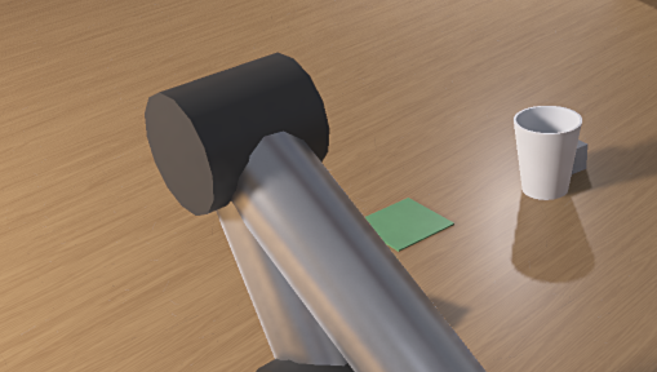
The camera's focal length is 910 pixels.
Distance of the tile at (x=407, y=224) from the lens? A rough figure will do.

119 cm

Tell me the distance from the camera to point (x=247, y=358). A rough figure will do.

98 cm

Could you estimate how far point (x=350, y=173) is from the camera? A rough figure will do.

133 cm

Let me know the depth of the cup at (x=546, y=150). A rough figure will do.

117 cm

Please report the distance between the lens and point (x=300, y=310). A rough figure will do.

71 cm

what depth is point (x=284, y=225) at
A rough figure will do.

67 cm

